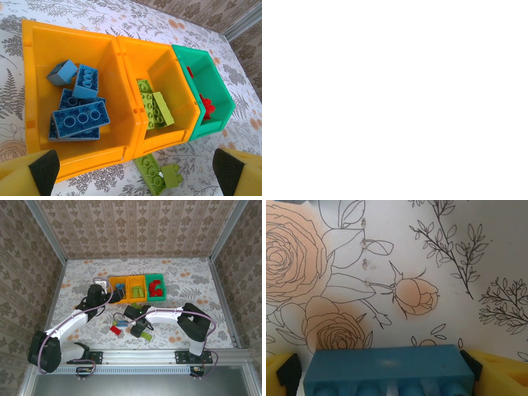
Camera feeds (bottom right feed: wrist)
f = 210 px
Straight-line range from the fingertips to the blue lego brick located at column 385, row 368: 1.5 centimeters.
